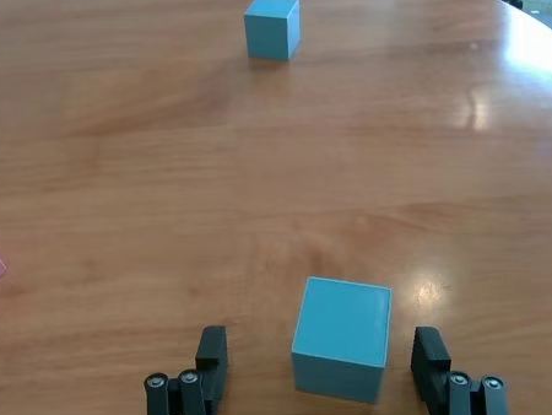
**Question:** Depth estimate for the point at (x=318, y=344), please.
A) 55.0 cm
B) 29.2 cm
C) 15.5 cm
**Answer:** C

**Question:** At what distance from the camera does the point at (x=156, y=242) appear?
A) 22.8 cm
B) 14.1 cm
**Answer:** A

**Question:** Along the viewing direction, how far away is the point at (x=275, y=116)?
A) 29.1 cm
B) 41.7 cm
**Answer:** A

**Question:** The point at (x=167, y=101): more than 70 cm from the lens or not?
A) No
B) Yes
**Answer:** A

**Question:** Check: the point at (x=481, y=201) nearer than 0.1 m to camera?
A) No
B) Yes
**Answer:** A

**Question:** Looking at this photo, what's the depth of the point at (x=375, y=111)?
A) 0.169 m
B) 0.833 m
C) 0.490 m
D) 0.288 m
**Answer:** D

